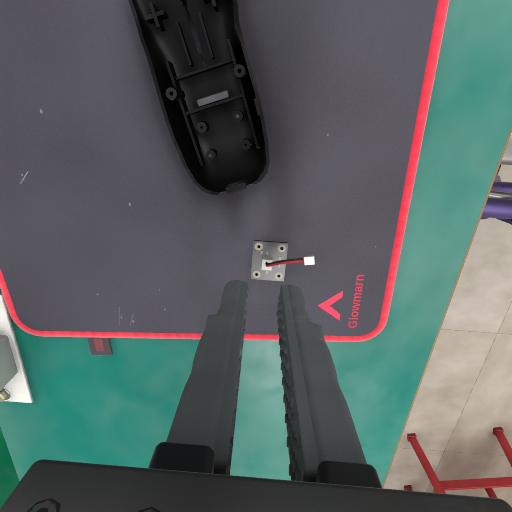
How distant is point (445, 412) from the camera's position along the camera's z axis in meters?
1.272

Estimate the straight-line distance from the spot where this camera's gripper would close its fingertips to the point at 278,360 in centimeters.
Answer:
9.2

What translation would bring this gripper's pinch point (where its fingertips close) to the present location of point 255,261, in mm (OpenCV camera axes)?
(-4, -18, 36)

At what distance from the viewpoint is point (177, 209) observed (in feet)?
0.632

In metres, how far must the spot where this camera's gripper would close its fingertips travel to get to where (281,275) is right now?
0.043

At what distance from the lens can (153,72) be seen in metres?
0.147

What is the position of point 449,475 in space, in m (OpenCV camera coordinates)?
(0.839, 0.952, 1.421)

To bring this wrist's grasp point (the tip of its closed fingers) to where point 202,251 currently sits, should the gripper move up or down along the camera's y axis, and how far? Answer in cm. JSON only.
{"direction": "up", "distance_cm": 2.4}

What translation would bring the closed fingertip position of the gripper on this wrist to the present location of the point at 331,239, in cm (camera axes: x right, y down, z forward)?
(4.2, -3.1, 3.1)

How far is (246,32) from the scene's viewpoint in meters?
0.156

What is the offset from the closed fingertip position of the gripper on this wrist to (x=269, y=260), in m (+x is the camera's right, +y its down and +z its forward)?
(0.005, -0.019, 0.031)

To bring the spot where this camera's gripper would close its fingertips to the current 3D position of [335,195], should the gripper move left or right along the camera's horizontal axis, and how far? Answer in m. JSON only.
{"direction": "right", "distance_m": 0.042}

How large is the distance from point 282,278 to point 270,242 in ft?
0.084

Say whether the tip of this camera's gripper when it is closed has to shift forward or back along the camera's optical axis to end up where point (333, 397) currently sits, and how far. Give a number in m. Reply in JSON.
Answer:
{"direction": "back", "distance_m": 0.077}

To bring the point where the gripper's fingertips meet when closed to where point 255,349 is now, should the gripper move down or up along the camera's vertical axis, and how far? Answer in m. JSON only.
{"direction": "down", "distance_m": 0.046}

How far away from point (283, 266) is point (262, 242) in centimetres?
2.1

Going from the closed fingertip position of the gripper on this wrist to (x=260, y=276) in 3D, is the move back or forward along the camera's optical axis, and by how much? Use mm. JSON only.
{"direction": "forward", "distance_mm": 40}

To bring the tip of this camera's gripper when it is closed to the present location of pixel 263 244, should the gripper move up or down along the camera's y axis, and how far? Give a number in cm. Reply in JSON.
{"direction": "up", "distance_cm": 2.8}

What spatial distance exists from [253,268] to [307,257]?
0.137 feet

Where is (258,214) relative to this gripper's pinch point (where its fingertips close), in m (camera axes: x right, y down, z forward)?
(-0.002, -0.046, 0.026)
